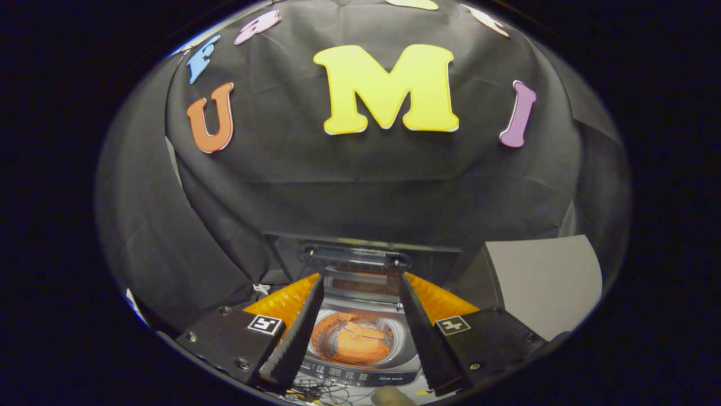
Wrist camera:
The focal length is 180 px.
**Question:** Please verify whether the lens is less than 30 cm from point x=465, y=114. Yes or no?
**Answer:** No.

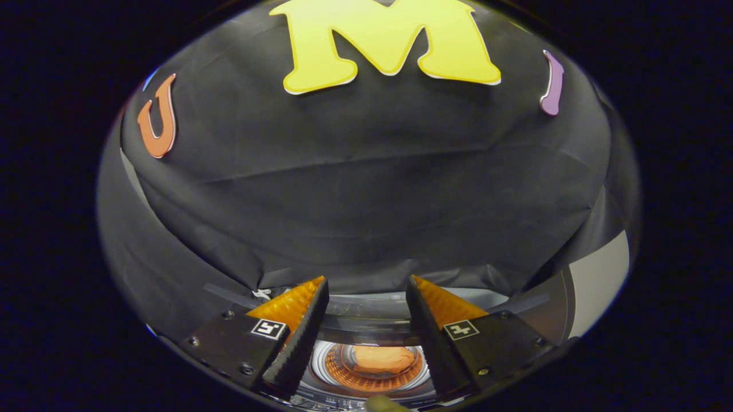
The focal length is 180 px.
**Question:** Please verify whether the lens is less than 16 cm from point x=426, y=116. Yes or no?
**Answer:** No.

